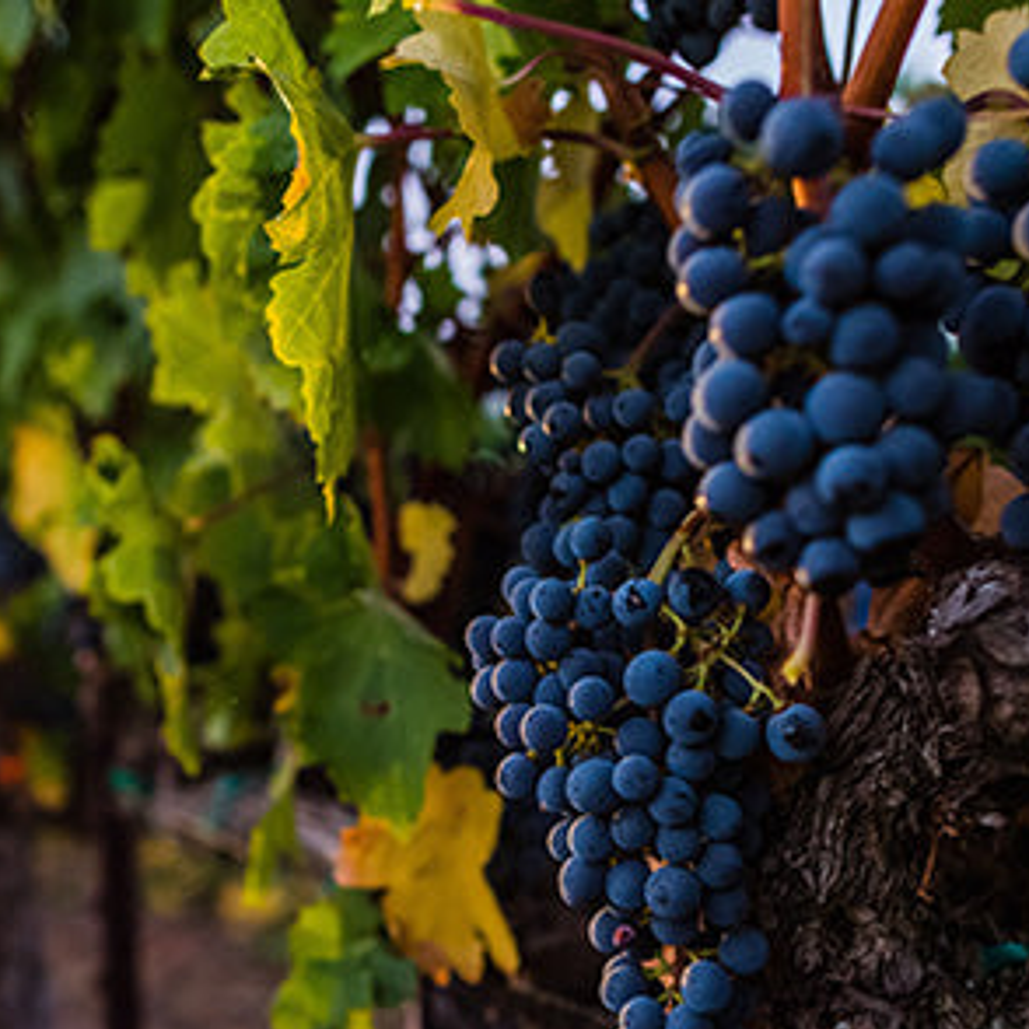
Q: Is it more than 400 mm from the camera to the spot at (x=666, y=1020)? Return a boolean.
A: False
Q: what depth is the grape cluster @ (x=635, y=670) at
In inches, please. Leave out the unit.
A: 10
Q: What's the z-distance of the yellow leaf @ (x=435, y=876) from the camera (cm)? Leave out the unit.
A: 41
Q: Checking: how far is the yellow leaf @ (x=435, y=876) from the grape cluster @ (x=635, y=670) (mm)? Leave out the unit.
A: 157
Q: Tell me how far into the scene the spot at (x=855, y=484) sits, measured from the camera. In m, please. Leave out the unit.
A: 0.21
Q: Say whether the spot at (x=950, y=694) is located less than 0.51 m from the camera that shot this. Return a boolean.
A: True
